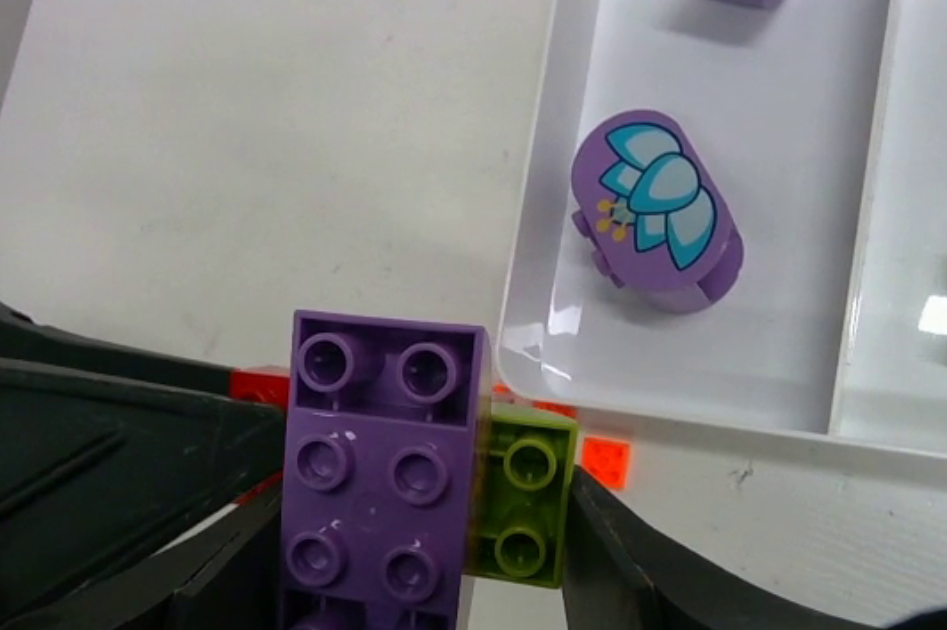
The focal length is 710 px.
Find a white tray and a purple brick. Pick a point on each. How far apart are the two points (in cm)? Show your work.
White tray: pixel (771, 89), depth ≈ 23.4 cm
Purple brick: pixel (388, 413), depth ≈ 11.1 cm
Offset in the image plane ≈ 15.7 cm
Depth offset = 23.4 - 11.1 = 12.3 cm
Straight-line distance = √(offset in the image plane² + depth offset²) = √(15.7² + 12.3²) = 19.9 cm
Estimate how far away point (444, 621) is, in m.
0.117
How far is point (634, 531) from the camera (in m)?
0.105
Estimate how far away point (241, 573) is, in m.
0.102
